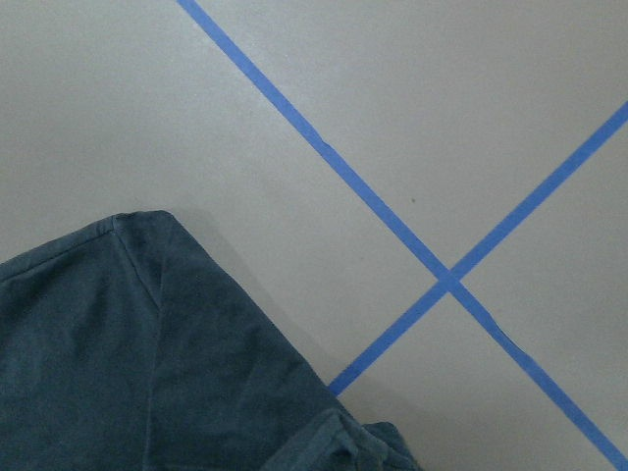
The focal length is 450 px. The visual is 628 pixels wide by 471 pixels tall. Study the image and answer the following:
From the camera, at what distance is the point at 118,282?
32.2 centimetres

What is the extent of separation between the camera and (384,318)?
31.7 cm

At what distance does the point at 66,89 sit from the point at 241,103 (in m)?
0.136

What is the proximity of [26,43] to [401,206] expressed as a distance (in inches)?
12.34

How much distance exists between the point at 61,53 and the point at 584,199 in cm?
39.9

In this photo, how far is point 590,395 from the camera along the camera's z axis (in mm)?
305

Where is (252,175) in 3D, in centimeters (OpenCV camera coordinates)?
(-4.6, -4.3, 33.1)

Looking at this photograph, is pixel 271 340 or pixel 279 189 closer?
pixel 271 340

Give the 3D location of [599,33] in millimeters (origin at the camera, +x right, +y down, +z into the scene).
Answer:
(202, -143, 321)

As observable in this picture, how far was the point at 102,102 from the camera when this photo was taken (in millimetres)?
342

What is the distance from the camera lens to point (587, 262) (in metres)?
0.311

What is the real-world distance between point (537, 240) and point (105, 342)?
308mm

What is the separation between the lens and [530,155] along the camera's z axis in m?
0.319

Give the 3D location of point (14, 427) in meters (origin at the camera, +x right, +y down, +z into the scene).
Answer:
(-0.217, 0.140, 0.326)

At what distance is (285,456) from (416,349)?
120 mm

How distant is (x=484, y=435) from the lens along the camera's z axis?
1.009ft

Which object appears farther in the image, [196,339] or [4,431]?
[4,431]

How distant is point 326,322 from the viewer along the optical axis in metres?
0.319

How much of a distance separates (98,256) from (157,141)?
0.094m

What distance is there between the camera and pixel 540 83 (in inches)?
12.66

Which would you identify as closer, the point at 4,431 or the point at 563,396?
the point at 563,396
